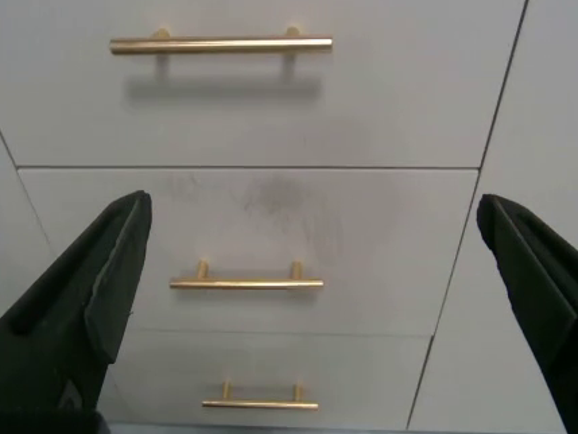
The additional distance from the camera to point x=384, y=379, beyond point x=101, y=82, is 10 inches.
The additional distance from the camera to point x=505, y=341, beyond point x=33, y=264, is 3 inches.
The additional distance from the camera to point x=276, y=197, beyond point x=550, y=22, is 4 inches.
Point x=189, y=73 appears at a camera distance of 13 inches.
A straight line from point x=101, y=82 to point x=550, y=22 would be 13 inches long.
